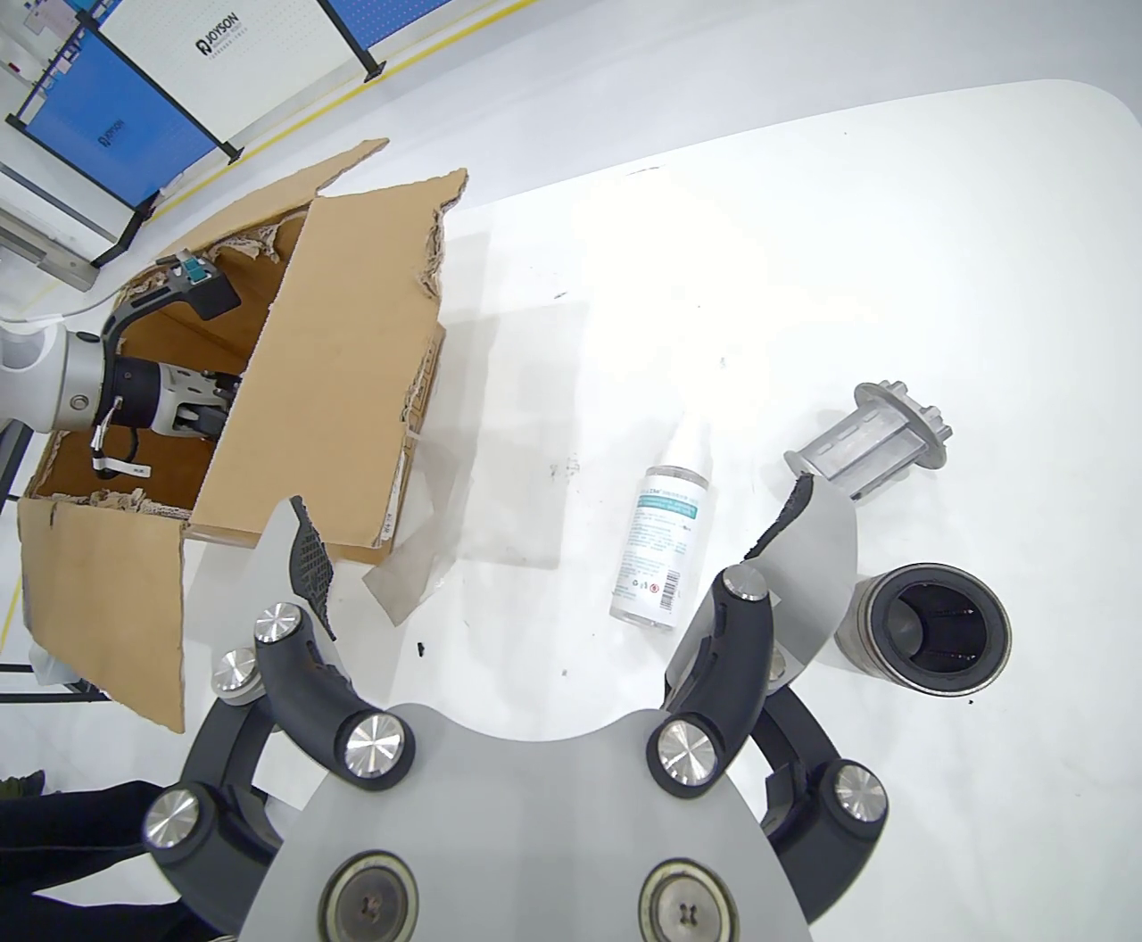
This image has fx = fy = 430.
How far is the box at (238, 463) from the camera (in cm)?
25.9
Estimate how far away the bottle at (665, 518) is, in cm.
25.5
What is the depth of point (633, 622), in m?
0.253
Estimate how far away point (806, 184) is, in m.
0.323
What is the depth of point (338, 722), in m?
0.061
